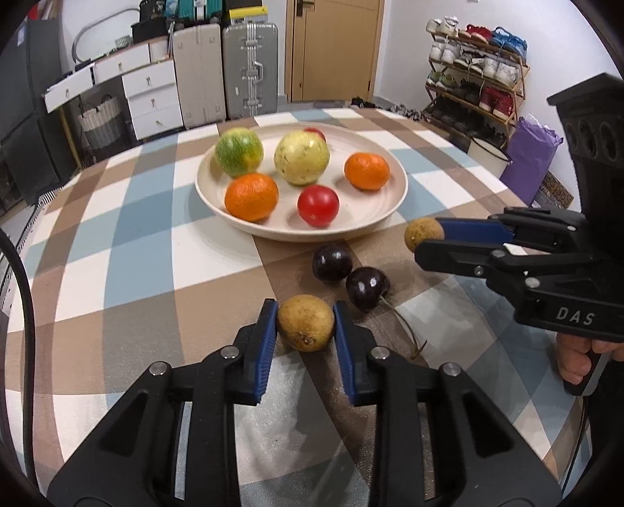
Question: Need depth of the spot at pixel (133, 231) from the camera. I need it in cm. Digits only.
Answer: 17.5

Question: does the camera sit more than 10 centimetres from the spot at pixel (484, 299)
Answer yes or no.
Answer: yes

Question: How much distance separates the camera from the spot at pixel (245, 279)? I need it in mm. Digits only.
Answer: 152

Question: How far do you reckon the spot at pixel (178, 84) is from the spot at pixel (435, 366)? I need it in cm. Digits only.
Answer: 164.2

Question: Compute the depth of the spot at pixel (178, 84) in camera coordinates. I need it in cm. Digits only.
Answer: 105.3

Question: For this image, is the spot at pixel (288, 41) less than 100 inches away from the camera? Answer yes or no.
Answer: yes

